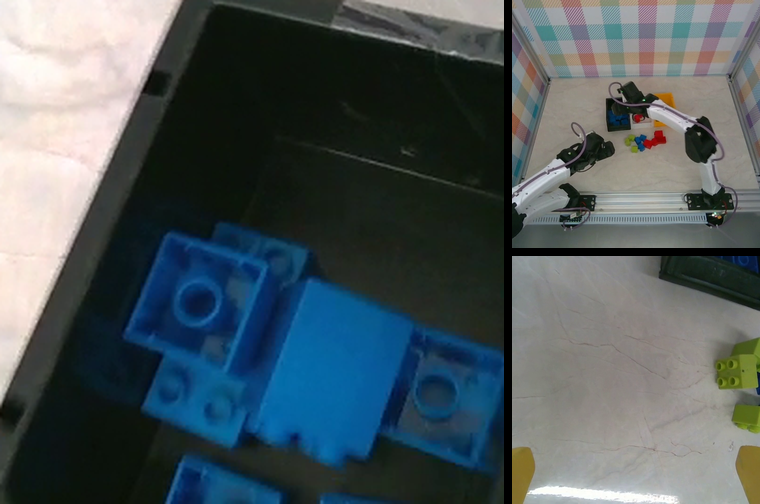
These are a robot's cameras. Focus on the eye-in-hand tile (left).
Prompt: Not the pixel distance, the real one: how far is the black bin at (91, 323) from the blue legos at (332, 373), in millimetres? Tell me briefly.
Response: Estimated: 63 mm.

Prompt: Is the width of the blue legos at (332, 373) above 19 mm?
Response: Yes.

